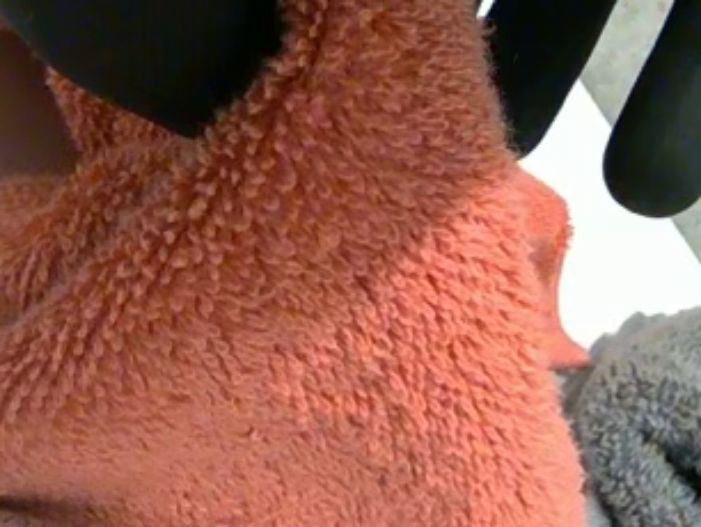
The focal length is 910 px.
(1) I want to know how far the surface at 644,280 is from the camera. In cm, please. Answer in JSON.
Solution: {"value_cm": 48.6}
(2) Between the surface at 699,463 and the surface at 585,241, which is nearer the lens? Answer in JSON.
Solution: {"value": "surface at 699,463"}
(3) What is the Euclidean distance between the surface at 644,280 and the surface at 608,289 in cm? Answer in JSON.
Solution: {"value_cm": 7.3}
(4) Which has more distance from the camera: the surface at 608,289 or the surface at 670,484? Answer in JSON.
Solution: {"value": "surface at 608,289"}
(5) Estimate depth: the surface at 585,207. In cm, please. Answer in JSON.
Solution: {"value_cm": 47.0}
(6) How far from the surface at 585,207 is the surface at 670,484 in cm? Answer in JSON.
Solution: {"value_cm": 27.0}
